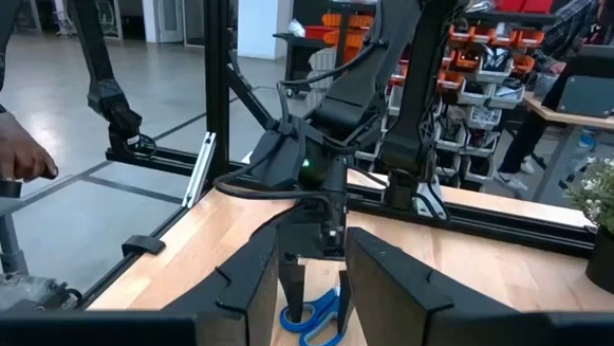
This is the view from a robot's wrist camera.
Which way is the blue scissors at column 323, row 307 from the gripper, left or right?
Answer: Right
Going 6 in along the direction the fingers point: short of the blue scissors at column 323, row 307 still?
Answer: Yep
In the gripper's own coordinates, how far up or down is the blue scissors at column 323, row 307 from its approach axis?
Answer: 9.2 in down
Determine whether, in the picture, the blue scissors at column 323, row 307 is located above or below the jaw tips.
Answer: Below
